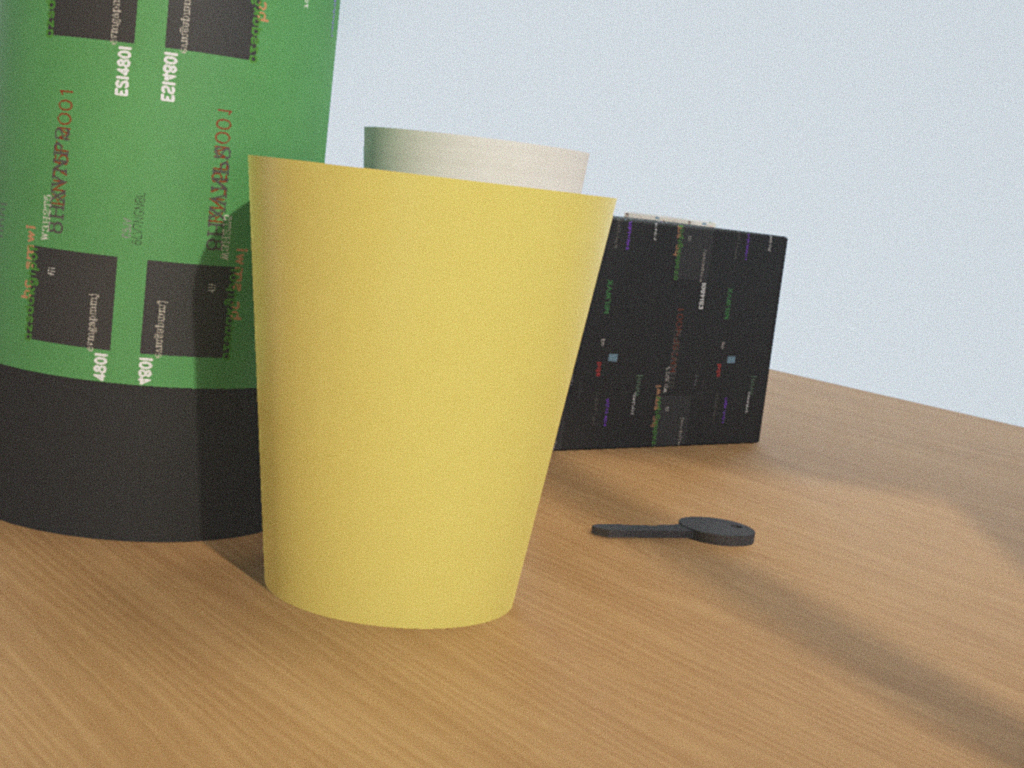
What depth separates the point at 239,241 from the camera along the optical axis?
0.357m

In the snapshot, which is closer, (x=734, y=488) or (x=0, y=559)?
(x=0, y=559)

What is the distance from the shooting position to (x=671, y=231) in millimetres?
571

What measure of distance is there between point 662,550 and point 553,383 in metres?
0.113

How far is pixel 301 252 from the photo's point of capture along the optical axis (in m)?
0.300

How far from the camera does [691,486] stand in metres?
0.515

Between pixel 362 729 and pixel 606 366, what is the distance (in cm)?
32.1

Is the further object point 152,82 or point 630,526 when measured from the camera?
point 630,526

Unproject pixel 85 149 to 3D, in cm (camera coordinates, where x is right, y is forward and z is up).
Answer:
(-10.3, 34.3, 5.7)

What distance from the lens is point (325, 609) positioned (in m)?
0.316

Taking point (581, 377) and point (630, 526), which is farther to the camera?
point (581, 377)

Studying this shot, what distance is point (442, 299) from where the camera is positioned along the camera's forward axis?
0.295 metres

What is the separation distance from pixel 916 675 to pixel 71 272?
0.731ft

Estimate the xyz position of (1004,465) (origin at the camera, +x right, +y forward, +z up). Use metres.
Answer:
(0.226, 0.651, -0.037)

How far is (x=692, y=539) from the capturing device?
16.97 inches

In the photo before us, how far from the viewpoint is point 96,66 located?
340mm

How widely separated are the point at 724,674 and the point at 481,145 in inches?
6.60
